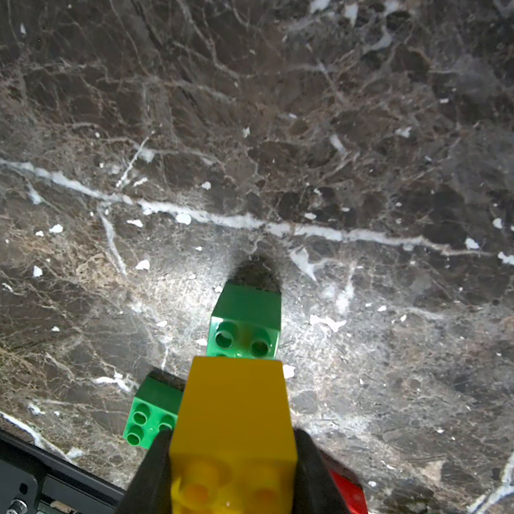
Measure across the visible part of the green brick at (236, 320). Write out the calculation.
Real span ≈ 3.2 cm
Edges: (211, 318), (280, 326)
Span in the image = √((280 - 211)² + (326 - 318)²) = 69 px
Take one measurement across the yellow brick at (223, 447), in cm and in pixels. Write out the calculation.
Real span ≈ 3.1 cm
Edges: (170, 447), (295, 447)
Span in the image = 295 - 170 = 125 px
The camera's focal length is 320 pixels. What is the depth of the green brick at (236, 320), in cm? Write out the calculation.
Depth = focal length · real span / span in the image = 320 · 3.2 / 69 = 14.8 cm
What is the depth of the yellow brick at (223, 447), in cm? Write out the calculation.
Depth = focal length · real span / span in the image = 320 · 3.1 / 125 = 7.9 cm
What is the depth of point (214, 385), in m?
0.10
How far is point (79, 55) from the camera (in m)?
0.16
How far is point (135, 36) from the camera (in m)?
0.15
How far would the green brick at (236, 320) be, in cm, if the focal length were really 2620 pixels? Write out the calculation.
Depth = focal length · real span / span in the image = 2620 · 3.2 / 69 = 121.5 cm
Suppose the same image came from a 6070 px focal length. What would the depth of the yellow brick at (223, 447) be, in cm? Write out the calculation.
Depth = focal length · real span / span in the image = 6070 · 3.1 / 125 = 150.5 cm
